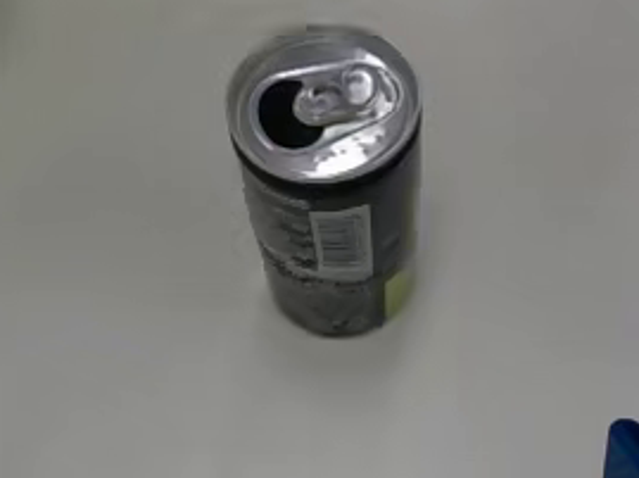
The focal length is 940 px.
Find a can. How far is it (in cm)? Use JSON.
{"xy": [329, 148], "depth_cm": 24.4}
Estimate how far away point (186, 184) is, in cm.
36.6
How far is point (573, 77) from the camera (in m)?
0.37
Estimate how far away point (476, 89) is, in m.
0.37
